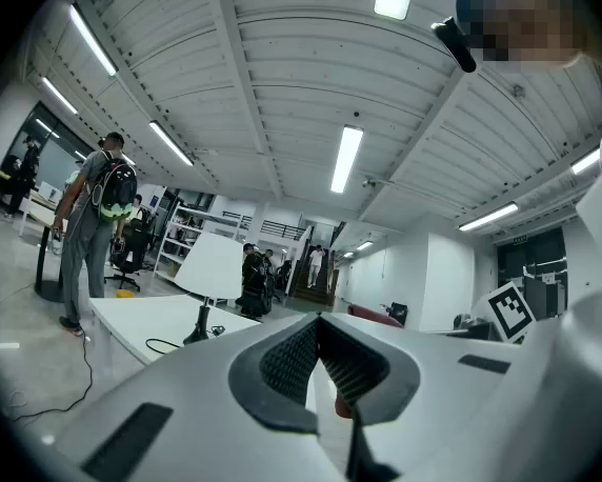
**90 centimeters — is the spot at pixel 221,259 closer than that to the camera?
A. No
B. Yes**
B.

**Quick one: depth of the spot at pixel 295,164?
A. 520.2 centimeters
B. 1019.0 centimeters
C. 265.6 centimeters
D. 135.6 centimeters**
C.

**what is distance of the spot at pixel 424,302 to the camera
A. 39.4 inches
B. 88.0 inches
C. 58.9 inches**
B.

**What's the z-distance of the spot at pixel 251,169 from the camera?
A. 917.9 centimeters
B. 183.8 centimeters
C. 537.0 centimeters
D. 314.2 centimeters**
D.

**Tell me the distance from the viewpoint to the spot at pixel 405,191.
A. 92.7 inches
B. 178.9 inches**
A.

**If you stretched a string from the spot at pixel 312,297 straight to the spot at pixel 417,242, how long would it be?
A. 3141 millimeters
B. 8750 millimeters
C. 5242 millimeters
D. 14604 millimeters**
A.

